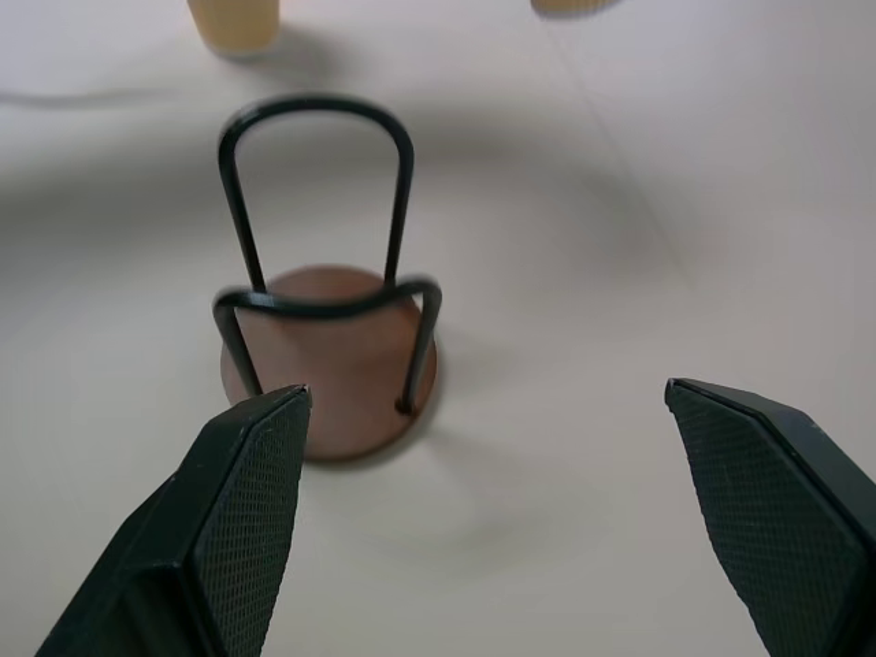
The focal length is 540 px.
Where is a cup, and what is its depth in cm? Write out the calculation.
Pixel: (238, 28)
Edge pixels: (197, 28), (278, 28)
Span in the image = 278 - 197 = 81 px
Real span ≈ 5.2 cm
Distance = focal length · real span / span in the image = 540 · 5.2 / 81 = 34.7 cm
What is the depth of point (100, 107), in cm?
32.5
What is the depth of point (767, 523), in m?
0.073
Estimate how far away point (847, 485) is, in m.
0.064
